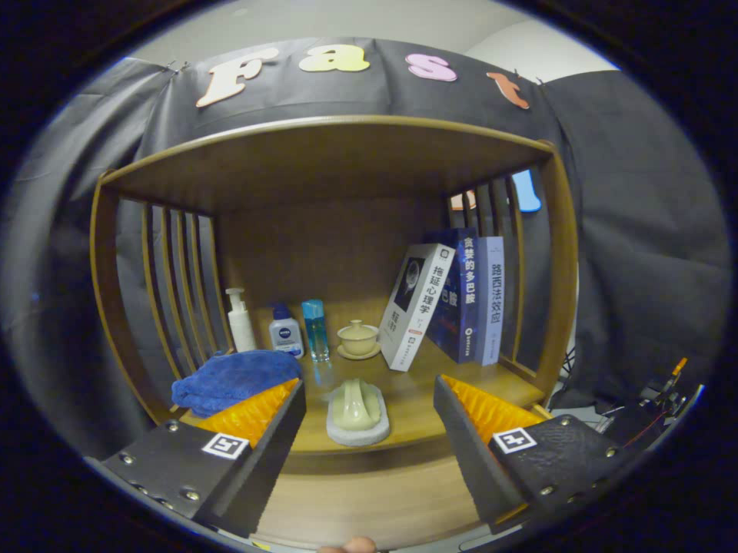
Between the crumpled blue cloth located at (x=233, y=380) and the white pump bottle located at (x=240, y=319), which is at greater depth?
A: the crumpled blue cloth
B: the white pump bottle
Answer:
B
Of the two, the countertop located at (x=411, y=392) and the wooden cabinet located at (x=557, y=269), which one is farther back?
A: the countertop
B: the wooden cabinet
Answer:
A
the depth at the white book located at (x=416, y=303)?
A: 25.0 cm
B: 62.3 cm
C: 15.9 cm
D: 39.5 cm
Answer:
D
